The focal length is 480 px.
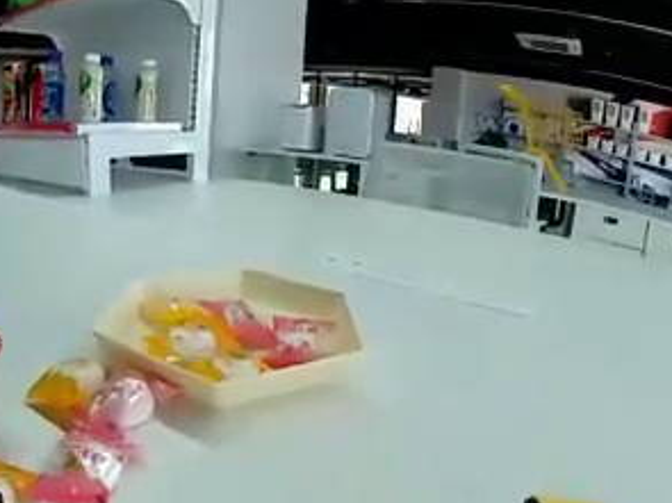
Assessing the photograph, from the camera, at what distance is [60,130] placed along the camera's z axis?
94.2cm

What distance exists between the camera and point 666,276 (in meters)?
0.81

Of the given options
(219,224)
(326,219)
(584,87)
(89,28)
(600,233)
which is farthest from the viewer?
(584,87)

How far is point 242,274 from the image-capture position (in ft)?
1.56

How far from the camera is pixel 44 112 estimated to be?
3.748 feet

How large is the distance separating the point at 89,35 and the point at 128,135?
0.55 metres

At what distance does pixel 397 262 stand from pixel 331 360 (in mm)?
395

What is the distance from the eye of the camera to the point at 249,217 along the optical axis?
2.950 ft

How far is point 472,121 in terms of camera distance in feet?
22.46

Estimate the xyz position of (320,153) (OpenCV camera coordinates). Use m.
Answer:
(-0.087, -0.585, 2.826)

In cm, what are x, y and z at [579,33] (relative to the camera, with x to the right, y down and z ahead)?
(329.8, -284.5, 525.3)

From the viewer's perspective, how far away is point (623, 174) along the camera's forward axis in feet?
20.68

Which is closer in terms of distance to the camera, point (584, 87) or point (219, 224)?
point (219, 224)

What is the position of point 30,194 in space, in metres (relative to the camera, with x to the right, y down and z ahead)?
(-0.738, -0.149, 0.995)

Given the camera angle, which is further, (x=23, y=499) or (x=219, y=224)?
(x=219, y=224)

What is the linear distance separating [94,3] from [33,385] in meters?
1.15

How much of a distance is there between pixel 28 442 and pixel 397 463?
22.4cm

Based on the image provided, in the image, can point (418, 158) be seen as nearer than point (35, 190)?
No

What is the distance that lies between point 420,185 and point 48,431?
1141 mm

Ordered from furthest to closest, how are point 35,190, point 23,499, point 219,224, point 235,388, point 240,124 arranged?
point 240,124
point 35,190
point 219,224
point 235,388
point 23,499

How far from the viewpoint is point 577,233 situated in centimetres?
219.8

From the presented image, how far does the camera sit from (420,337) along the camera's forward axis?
0.45m

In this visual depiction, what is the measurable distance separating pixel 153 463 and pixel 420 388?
0.673 ft
